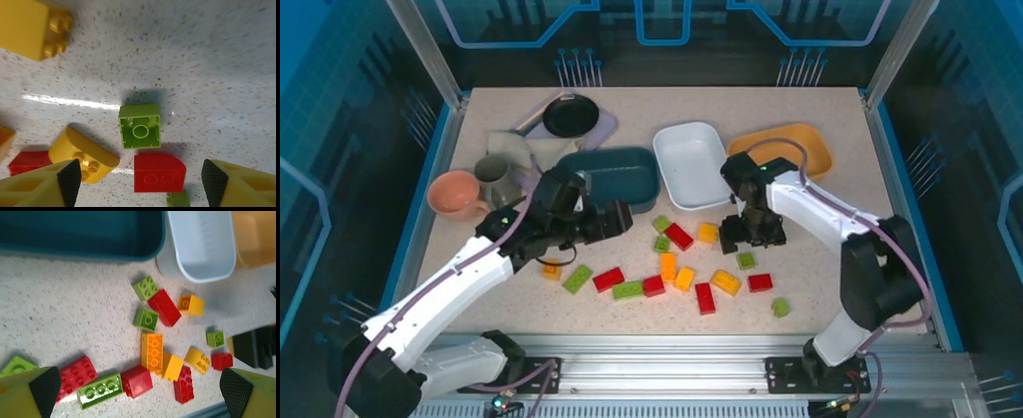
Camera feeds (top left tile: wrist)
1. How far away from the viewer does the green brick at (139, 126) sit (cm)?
It's roughly 13.3 cm from the lens.
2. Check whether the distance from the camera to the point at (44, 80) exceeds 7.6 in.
no
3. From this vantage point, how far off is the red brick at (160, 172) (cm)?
The red brick at (160, 172) sits about 15.6 cm away.
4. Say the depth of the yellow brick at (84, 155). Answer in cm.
The depth is 14.8 cm.
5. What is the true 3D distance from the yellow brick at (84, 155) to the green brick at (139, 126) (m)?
It comes to 0.058 m.
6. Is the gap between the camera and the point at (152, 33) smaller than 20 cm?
yes
